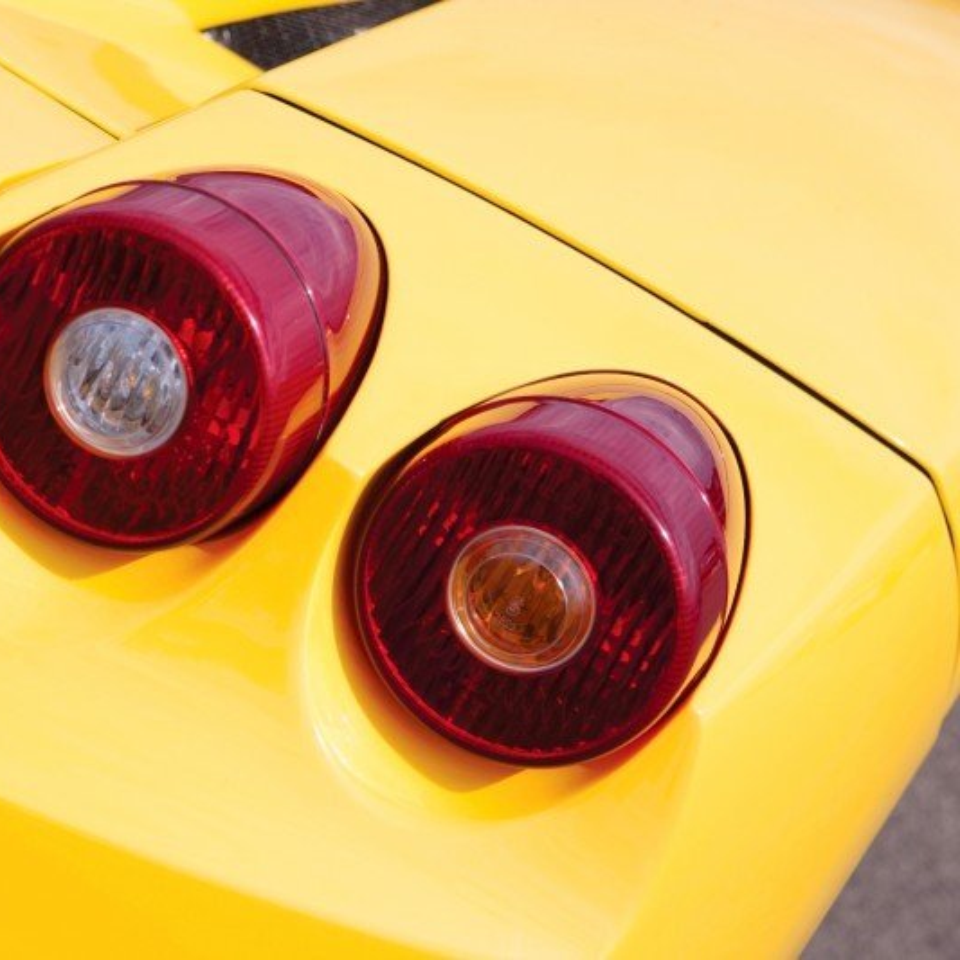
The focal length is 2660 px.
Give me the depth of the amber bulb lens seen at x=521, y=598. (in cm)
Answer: About 97.4 centimeters from the camera.
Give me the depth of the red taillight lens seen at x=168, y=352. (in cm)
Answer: About 97.2 centimeters from the camera.
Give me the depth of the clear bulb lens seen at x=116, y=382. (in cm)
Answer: About 98.4 centimeters from the camera.
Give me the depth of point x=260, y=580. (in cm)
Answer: About 100.9 centimeters from the camera.
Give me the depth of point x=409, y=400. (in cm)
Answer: About 102.2 centimeters from the camera.
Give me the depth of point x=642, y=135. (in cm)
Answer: About 118.1 centimeters from the camera.
